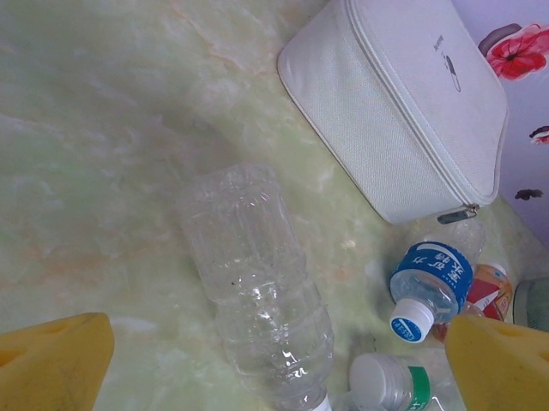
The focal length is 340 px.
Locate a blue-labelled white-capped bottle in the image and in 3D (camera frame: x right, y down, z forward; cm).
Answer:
(429,277), at (13.3, 6.2, 28.8)

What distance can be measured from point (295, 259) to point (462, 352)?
0.108m

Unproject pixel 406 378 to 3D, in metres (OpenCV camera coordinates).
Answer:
(0.097, 0.128, 0.246)

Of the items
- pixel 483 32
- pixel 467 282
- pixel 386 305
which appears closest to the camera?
pixel 467 282

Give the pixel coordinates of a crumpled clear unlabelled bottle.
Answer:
[258, 283]

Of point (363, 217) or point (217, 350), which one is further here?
point (363, 217)

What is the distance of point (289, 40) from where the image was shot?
0.340m

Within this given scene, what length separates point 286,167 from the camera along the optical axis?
0.944 ft

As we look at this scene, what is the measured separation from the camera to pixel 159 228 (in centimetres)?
20.6

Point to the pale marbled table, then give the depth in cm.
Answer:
[95, 154], 19.5 cm

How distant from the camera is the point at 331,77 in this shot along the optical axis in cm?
28.2

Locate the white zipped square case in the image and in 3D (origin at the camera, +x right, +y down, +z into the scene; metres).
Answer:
(403, 112), at (0.102, -0.074, 0.266)

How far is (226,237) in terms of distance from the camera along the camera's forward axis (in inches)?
6.80

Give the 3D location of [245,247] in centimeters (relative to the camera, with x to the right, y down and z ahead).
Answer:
(-1.5, 2.2, 17.3)

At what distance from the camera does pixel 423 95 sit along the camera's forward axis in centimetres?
27.7

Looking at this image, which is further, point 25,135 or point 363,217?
point 363,217

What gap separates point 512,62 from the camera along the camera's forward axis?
455 mm

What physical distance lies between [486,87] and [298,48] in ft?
0.832

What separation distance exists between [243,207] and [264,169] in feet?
0.092

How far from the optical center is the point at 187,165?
0.753 feet

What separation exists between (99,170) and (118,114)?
41 mm
